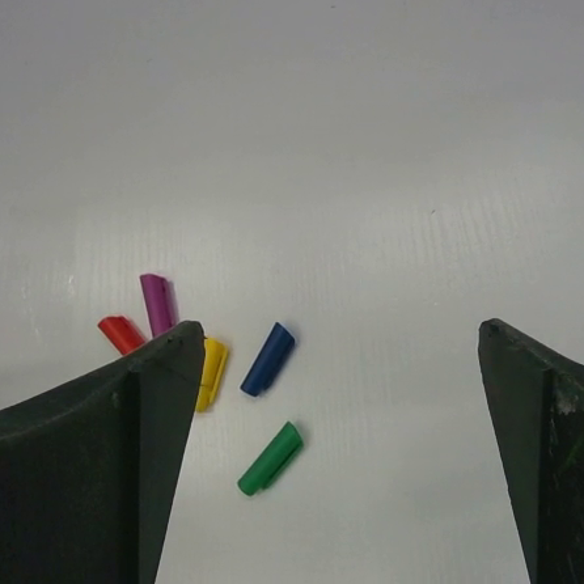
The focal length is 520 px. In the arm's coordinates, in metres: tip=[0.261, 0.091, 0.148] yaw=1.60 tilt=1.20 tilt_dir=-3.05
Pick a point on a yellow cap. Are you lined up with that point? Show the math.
Yellow cap: pixel (214, 348)
Spot straight below the gripper: (384, 380)
Gap right in the picture ≈ -0.094 m
Gap up in the picture ≈ 0.018 m
Picture right, in the arm's axes = (cos(yaw), sin(yaw)) = (cos(1.60), sin(1.60)) = (-0.029, 1.000)
Picture up, in the arm's axes = (-sin(yaw), cos(yaw)) = (-1.000, -0.029)
Move = gap right × picture right + gap up × picture up = -0.094 × (-0.029, 1.000) + 0.018 × (-1.000, -0.029) = (-0.015, -0.095) m
Target = tip + move = (0.261, 0.091) + (-0.015, -0.095) = (0.246, -0.004) m
Distance to move = √((-0.015)² + (-0.095)²) = 0.096 m
Lined up (within 0.02 m)? 0.096 ≥ 0.02, so no
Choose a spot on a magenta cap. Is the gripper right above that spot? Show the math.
Magenta cap: pixel (156, 288)
Spot straight below the gripper: (384, 380)
Gap right in the picture ≈ -0.131 m
Gap up in the picture ≈ 0.054 m
Picture right, in the arm's axes = (cos(yaw), sin(yaw)) = (cos(1.60), sin(1.60)) = (-0.029, 1.000)
Picture up, in the arm's axes = (-sin(yaw), cos(yaw)) = (-1.000, -0.029)
Move = gap right × picture right + gap up × picture up = -0.131 × (-0.029, 1.000) + 0.054 × (-1.000, -0.029) = (-0.050, -0.133) m
Target = tip + move = (0.261, 0.091) + (-0.050, -0.133) = (0.211, -0.042) m
Distance to move = √((-0.050)² + (-0.133)²) = 0.142 m
Lined up (within 0.02 m)? 0.142 ≥ 0.02, so no
